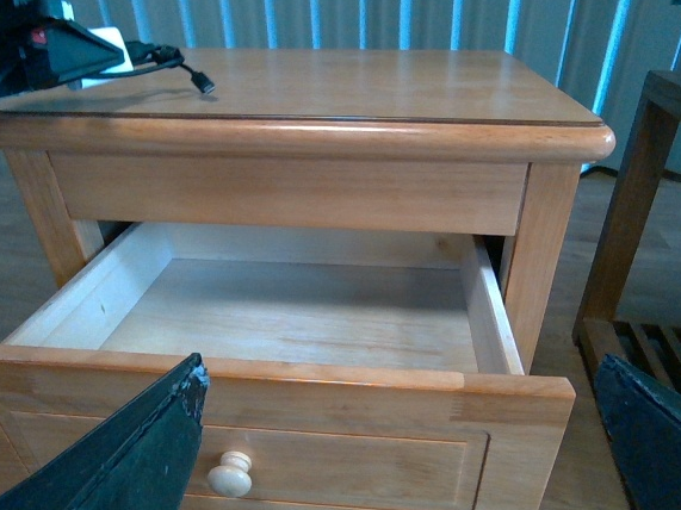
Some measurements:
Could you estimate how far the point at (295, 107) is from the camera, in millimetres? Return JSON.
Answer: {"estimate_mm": 358}
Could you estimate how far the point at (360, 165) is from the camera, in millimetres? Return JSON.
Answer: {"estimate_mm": 350}
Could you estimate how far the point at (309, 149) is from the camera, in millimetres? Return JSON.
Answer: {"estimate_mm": 340}
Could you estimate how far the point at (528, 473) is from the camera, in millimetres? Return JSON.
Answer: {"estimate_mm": 264}
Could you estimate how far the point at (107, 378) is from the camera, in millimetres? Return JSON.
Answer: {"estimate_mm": 261}
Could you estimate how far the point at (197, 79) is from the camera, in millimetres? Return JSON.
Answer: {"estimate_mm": 402}
